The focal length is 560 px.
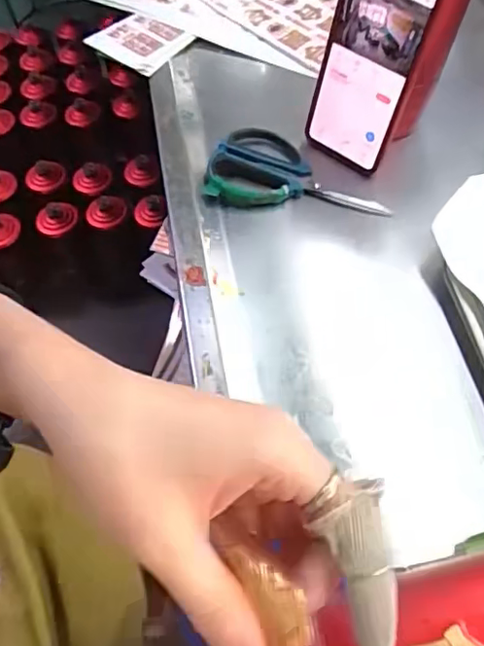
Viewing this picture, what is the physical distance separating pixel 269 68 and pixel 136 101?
2.336ft

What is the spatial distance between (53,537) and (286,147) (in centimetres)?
39.0

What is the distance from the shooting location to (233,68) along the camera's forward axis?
603mm

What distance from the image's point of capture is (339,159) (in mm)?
520

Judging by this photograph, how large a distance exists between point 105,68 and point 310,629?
126.0cm

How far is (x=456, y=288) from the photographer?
1.387 feet

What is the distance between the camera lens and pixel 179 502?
199mm

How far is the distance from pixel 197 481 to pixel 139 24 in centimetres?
56.5

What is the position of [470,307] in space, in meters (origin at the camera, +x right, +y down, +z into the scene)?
(0.175, -0.012, 0.417)

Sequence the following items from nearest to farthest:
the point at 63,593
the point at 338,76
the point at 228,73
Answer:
1. the point at 63,593
2. the point at 338,76
3. the point at 228,73

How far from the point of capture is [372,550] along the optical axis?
19.9 centimetres

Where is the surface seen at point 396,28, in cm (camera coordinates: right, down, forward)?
(12.1, -22.9, 42.3)

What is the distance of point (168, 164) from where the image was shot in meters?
0.51

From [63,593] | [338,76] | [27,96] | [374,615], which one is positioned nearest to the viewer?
[374,615]

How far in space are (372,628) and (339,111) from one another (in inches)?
16.62

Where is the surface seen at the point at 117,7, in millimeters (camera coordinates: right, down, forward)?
(-145, -369, 647)

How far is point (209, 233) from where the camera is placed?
0.47 m

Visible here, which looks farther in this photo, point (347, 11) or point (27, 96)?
point (27, 96)

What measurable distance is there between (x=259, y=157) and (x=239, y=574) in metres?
0.38

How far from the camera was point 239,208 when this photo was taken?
48.5cm

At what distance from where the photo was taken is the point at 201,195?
1.585ft

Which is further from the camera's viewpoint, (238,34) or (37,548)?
(238,34)

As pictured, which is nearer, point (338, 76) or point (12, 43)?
point (338, 76)
